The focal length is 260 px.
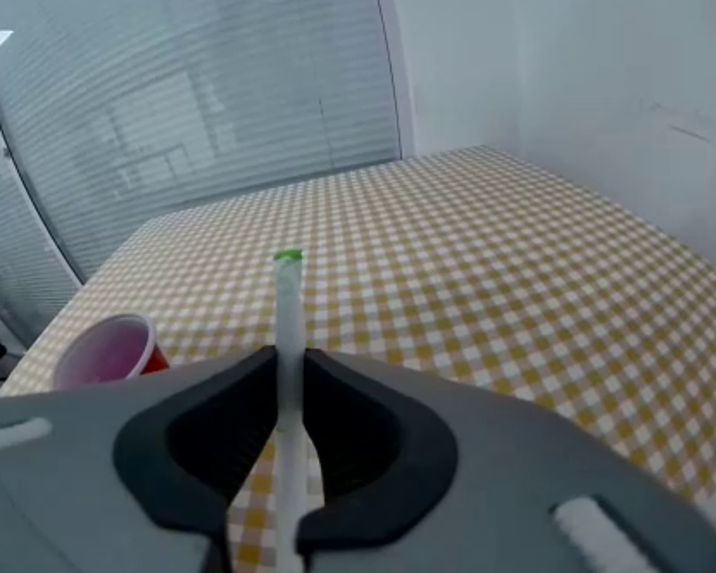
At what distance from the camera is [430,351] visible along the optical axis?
0.616ft

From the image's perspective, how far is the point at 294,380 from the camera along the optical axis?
0.364ft

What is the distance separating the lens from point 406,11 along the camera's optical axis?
1.052 feet

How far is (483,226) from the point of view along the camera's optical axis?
28.7 cm

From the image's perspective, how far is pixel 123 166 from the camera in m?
0.400

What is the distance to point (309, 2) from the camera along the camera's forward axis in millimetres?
289

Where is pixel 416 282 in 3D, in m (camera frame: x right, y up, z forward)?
(0.052, 0.003, 0.238)

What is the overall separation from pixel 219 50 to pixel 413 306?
0.538 meters

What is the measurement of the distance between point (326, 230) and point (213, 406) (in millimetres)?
273

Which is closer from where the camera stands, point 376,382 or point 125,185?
point 376,382

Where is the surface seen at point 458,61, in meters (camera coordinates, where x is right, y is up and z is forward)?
(0.225, 0.419, 0.394)

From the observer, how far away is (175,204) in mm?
493

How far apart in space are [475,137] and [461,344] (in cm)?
50.6

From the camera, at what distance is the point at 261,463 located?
137mm

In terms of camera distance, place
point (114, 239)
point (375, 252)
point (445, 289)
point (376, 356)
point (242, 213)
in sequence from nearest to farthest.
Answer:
point (376, 356), point (445, 289), point (375, 252), point (242, 213), point (114, 239)

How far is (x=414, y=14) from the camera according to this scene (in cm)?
32.6

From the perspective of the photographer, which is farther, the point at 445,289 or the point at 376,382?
the point at 445,289

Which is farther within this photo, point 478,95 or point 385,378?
point 478,95

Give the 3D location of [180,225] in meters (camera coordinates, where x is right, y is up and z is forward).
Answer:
(-0.324, 0.102, 0.396)

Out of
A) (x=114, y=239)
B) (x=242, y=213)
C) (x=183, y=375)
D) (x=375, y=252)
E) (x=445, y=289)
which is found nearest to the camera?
(x=183, y=375)

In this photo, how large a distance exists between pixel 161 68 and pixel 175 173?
23.5 centimetres

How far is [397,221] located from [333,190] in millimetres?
151

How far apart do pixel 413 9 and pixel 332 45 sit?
17.3 cm
